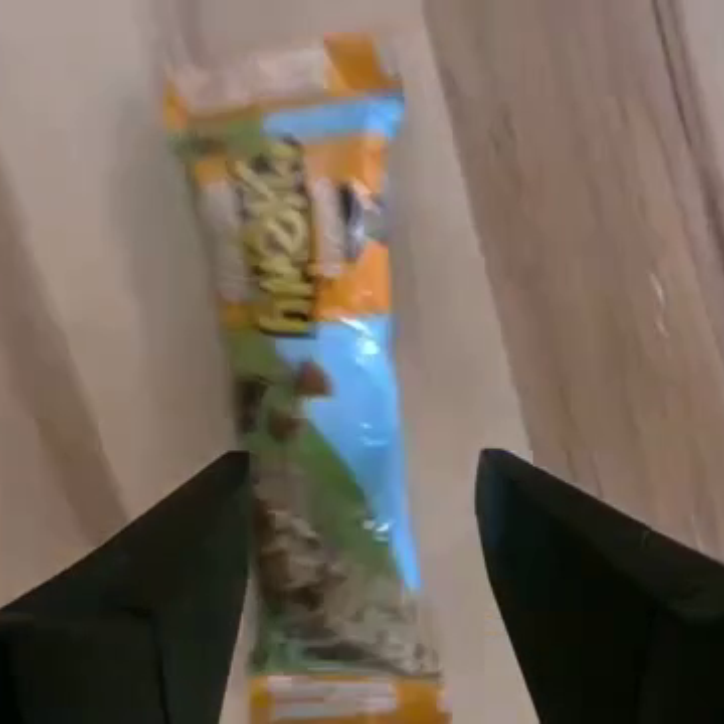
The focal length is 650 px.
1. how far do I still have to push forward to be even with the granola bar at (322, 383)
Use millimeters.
12 millimeters
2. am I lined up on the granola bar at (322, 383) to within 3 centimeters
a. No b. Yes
b. Yes
